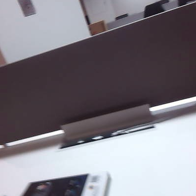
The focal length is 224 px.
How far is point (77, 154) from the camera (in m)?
0.771
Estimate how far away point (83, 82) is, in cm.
84.8
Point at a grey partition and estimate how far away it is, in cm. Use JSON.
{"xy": [92, 83], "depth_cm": 84.6}
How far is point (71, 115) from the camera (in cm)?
92.0
